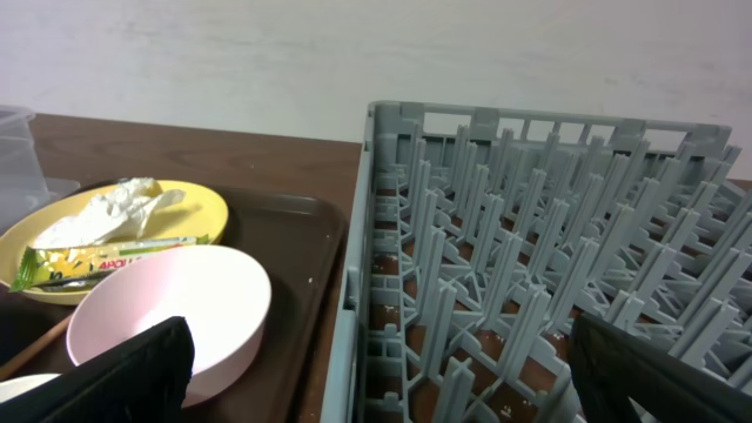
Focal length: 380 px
Is the wooden chopstick at pixel [27, 354] on the gripper's right or left side?
left
Is the plate at pixel [194, 217] on the gripper's right or left side?
left
Depth to the wooden chopstick at pixel [27, 354], please. Give it in centimetres. Round it. Leave out the unit.
25
How much further along its pointing direction must the tool tip go to reach the level of the plate at pixel [194, 217] (centimetres)? Round it. Leave out the unit.
28
How much higher or lower than the tool line is the wooden chopstick at pixel [27, 354], as seen by the wrist camera (centimetres)? Round it. Leave out the unit. Positive means up.
-12
